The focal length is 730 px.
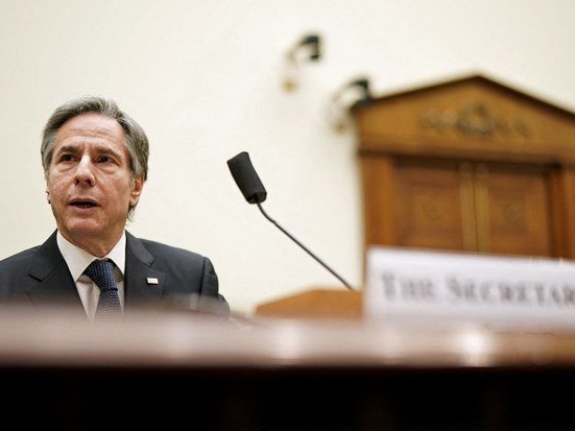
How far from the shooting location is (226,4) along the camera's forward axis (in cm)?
393

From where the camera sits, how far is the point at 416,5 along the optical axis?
4355 mm

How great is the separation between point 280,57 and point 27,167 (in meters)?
1.49

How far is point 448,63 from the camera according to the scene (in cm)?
435

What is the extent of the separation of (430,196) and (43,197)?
2175mm

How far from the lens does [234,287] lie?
364cm

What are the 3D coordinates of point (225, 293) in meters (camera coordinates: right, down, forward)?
(-0.30, 0.39, 3.58)

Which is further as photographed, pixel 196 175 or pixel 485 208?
pixel 485 208

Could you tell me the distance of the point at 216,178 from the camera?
11.9 feet

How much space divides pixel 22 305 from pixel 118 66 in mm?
2410

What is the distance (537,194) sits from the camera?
446cm

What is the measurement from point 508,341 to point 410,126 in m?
3.56

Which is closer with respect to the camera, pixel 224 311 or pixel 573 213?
pixel 224 311

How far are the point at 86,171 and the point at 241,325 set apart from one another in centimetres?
78

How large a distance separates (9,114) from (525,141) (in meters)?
2.92

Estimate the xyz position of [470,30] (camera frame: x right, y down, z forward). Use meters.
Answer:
(1.11, -1.12, 4.43)

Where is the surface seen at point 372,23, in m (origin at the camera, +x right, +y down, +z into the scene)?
(0.49, -1.11, 4.23)

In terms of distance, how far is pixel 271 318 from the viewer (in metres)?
0.89

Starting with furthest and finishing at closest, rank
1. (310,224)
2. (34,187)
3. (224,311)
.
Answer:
(310,224)
(34,187)
(224,311)

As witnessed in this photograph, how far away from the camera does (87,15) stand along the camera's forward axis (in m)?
3.60

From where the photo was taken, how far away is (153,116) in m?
3.65

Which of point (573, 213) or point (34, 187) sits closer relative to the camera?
point (34, 187)

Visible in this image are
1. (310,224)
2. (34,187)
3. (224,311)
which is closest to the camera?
(224,311)
